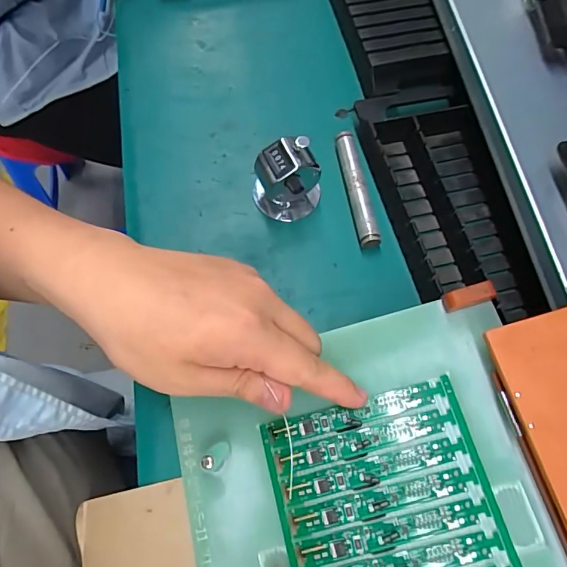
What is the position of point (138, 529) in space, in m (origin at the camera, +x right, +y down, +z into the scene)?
(-0.088, 0.149, 0.267)

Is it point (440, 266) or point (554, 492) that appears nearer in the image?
point (554, 492)

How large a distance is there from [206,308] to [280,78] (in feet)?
0.883

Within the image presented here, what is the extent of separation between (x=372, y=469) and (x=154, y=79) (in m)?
0.370

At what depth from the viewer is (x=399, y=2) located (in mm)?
397

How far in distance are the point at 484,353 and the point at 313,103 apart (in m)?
0.256

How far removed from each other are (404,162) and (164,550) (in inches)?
13.04

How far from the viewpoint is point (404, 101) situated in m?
0.378

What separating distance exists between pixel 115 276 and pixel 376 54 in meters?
0.292

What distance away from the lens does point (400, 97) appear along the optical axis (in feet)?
1.246

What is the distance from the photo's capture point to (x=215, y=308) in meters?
0.222

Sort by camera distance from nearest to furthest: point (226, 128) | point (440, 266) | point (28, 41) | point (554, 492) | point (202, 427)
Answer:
point (554, 492), point (202, 427), point (440, 266), point (226, 128), point (28, 41)

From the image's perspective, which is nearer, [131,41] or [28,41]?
[131,41]

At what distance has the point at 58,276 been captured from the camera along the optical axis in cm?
23.8

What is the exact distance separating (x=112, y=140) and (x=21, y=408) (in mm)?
542

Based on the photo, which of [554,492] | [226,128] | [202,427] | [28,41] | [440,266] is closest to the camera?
[554,492]

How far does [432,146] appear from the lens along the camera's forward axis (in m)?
0.381

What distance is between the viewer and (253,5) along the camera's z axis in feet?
1.429

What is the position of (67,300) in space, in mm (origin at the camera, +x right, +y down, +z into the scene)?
(-117, 9, 239)

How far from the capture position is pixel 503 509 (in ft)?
0.813

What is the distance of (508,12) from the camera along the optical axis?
1.211ft

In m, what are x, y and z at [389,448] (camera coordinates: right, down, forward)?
(0.063, 0.099, 0.263)

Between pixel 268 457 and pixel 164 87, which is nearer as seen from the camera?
pixel 268 457
